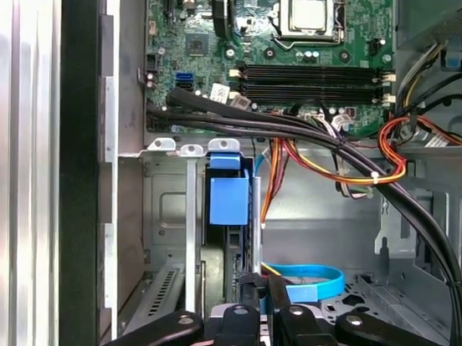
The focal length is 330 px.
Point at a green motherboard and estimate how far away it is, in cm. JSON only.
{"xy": [184, 43], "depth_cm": 32.0}
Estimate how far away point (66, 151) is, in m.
0.162
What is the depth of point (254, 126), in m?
0.255
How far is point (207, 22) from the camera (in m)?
0.321
